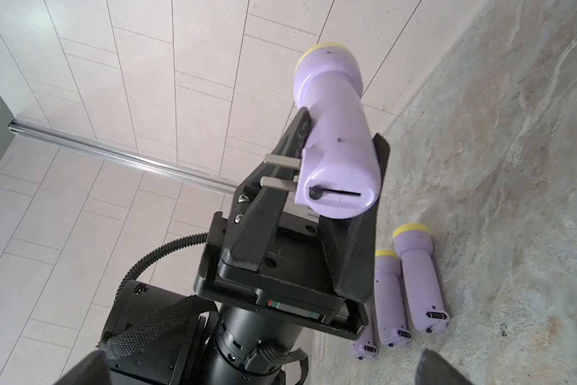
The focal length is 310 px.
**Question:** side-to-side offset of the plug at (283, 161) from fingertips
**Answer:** right: 1.1 cm

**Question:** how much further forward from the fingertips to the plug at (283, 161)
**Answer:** 7.5 cm

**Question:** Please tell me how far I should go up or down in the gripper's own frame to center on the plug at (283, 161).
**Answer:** up: 3.1 cm

